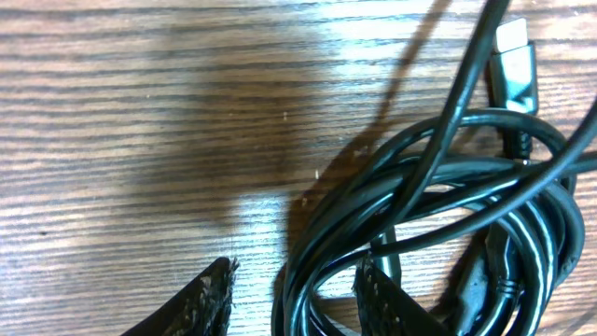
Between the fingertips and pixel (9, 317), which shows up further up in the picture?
the fingertips
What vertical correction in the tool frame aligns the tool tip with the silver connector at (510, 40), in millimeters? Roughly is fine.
up: 67
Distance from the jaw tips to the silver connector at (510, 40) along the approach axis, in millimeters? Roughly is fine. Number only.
32
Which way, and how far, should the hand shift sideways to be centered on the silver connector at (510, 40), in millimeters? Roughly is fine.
right: 67
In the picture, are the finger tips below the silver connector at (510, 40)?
yes
